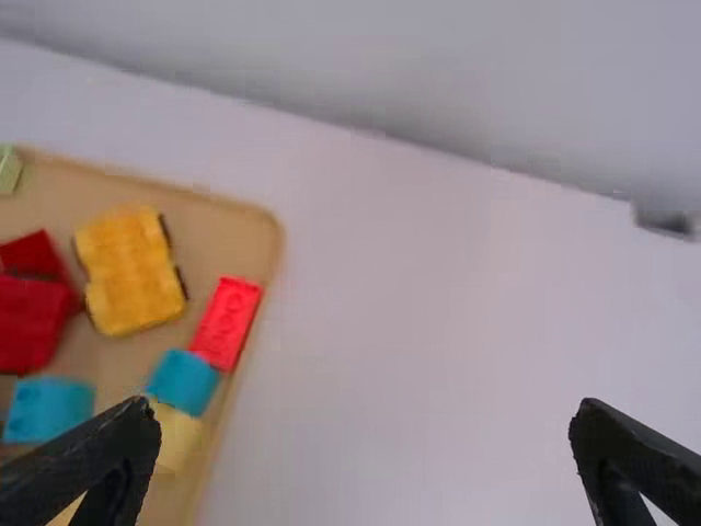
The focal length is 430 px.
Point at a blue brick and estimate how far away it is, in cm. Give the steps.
Position in the image: (184, 379)
Edge pixels: (157, 368), (212, 396)
Size in the image = sqrt((212 - 157)^2 + (396 - 368)^2) = 62 px
Actual size ≈ 4.1 cm
Distance = focal length * actual size / size in the image = 430 * 4.1 / 62 = 28.4 cm
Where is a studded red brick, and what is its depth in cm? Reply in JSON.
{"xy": [228, 320], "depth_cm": 30.9}
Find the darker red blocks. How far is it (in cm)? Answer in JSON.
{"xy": [27, 322], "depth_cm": 27.0}
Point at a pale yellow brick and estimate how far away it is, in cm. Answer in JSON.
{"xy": [177, 439], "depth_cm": 26.6}
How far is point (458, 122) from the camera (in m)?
0.423
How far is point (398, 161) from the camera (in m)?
0.431
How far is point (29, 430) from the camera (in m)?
0.238
